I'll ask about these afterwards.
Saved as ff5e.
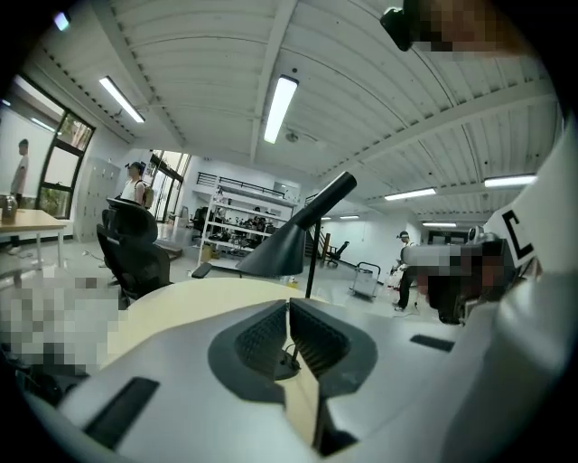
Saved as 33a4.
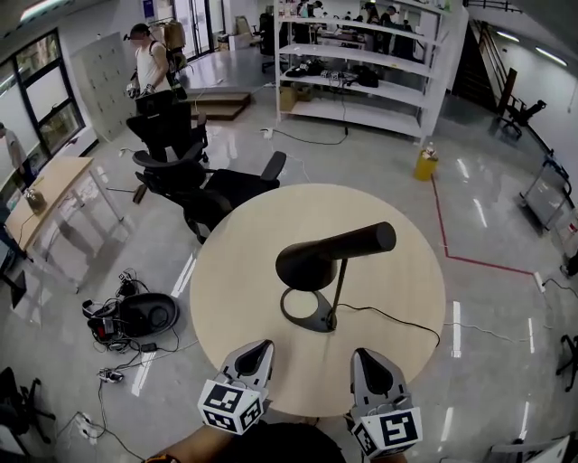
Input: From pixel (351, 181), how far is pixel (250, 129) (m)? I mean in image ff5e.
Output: 2.9 metres.
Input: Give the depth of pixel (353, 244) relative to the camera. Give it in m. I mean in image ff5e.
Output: 5.4 metres.
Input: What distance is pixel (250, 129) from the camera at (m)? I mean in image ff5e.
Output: 2.3 metres.
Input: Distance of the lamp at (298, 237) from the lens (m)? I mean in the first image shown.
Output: 0.3 metres.
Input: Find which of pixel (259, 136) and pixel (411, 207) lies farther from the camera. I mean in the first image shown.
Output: Pixel (411, 207).
